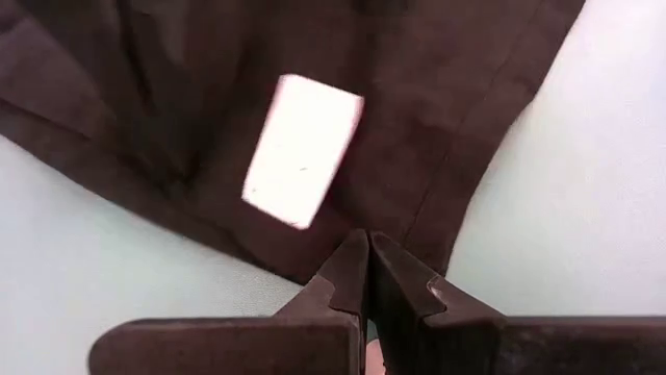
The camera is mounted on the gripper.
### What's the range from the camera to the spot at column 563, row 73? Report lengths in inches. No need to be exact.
About 5 in

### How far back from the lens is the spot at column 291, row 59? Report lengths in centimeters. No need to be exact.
About 14 cm

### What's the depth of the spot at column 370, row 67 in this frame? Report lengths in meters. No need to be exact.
About 0.14 m

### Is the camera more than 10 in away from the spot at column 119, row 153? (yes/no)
No

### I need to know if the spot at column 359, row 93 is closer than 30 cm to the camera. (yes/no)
Yes

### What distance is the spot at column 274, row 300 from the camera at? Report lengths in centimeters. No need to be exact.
About 12 cm

